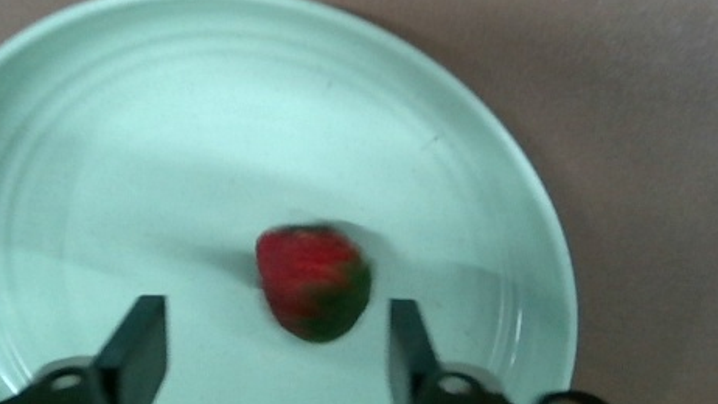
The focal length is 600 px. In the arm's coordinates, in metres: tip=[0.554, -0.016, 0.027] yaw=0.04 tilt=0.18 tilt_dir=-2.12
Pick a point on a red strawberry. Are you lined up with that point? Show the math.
Red strawberry: pixel (314, 271)
Going straight down, the gripper lands at: (284, 320)
Error right in the picture: about 0.009 m
Error up in the picture: about 0.016 m
Picture right, in the arm's axes = (cos(yaw), sin(yaw)) = (cos(0.04), sin(0.04)) = (0.999, 0.040)
Picture up, in the arm's axes = (-sin(yaw), cos(yaw)) = (-0.040, 0.999)
Move = error right * picture right + error up * picture up = 0.009 * (0.999, 0.040) + 0.016 * (-0.040, 0.999) = (0.008, 0.016) m
New position = tip + move = (0.554, -0.016) + (0.008, 0.016) = (0.562, 0.000) m
Distance to move = sqrt(0.008^2 + 0.016^2) = 0.018 m
Lined up (within 0.02 m)? 0.018 < 0.02, so yes
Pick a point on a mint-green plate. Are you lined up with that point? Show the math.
Mint-green plate: pixel (114, 157)
Going straight down, the gripper lands at: (284, 320)
Error right in the picture: about -0.053 m
Error up in the picture: about 0.046 m
Picture right, in the arm's axes = (cos(yaw), sin(yaw)) = (cos(0.04), sin(0.04)) = (0.999, 0.040)
Picture up, in the arm's axes = (-sin(yaw), cos(yaw)) = (-0.040, 0.999)
Move = error right * picture right + error up * picture up = -0.053 * (0.999, 0.040) + 0.046 * (-0.040, 0.999) = (-0.055, 0.044) m
New position = tip + move = (0.554, -0.016) + (-0.055, 0.044) = (0.499, 0.028) m
Distance to move = sqrt((-0.055)^2 + 0.044^2) = 0.070 m
Lined up (within 0.02 m)? 0.070 >= 0.02, so no
